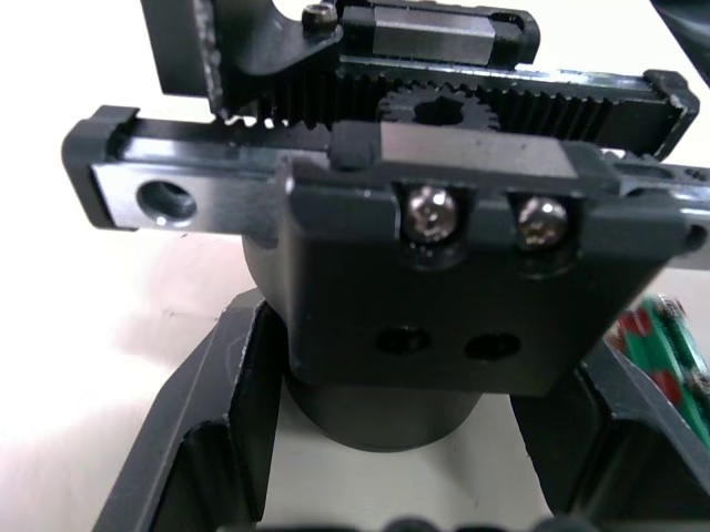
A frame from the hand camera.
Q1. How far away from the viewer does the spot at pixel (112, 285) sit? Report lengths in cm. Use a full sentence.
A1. The z-distance from the camera to the spot at pixel (112, 285) is 10.3 cm.

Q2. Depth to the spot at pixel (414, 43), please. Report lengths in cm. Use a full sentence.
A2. The scene depth at the spot at pixel (414, 43) is 6.0 cm.

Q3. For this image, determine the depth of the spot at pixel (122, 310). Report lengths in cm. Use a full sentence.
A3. The picture puts the spot at pixel (122, 310) at a depth of 10.0 cm.

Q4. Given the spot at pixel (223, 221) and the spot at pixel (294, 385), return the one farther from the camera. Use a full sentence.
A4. Measured from the camera, the farther of the spot at pixel (223, 221) and the spot at pixel (294, 385) is the spot at pixel (294, 385).

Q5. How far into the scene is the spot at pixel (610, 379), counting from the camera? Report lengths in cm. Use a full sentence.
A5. The estimated depth of the spot at pixel (610, 379) from the camera is 6.3 cm.

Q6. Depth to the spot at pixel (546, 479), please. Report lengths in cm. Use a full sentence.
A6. By my estimate, the spot at pixel (546, 479) is 6.9 cm from the camera.

